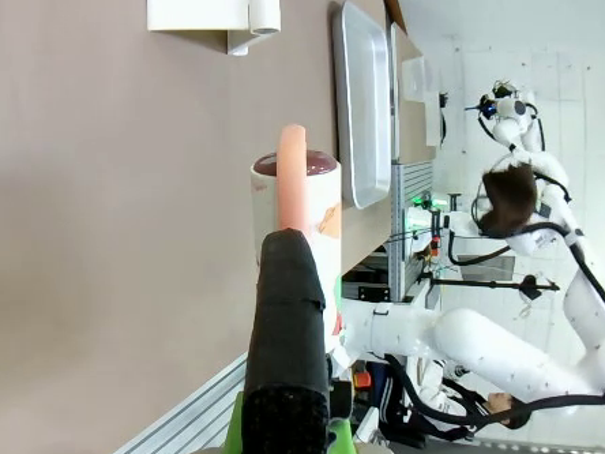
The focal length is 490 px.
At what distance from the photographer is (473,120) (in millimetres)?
3628

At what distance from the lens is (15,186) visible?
0.879 feet

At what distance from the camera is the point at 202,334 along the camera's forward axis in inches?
18.38

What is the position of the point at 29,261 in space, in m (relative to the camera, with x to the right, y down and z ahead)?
(-0.172, 0.020, 0.279)

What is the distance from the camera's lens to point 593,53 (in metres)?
3.111

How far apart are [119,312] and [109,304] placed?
0.044ft

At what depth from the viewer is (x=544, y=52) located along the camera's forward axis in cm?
328.4

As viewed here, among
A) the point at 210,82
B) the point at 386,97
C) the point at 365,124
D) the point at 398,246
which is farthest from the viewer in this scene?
the point at 398,246

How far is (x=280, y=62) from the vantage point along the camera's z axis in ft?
1.990

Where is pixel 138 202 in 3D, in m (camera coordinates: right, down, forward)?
(-0.130, -0.020, 0.377)

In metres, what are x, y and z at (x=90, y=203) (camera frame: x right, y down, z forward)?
(-0.149, -0.018, 0.328)

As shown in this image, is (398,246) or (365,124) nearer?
(365,124)

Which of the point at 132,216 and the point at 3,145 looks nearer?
the point at 3,145

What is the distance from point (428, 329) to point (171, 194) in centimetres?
76.2

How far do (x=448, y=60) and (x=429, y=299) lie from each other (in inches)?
77.22

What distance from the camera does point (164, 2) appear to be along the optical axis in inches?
14.69

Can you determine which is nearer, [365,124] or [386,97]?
[365,124]

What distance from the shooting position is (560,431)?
3638 millimetres

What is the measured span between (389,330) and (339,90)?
0.529 m

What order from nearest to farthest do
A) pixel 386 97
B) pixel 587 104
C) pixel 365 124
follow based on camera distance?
pixel 365 124, pixel 386 97, pixel 587 104

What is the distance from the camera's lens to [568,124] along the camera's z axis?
3.306 m

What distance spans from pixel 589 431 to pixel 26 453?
451.1 centimetres

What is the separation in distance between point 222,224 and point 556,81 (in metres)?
3.609
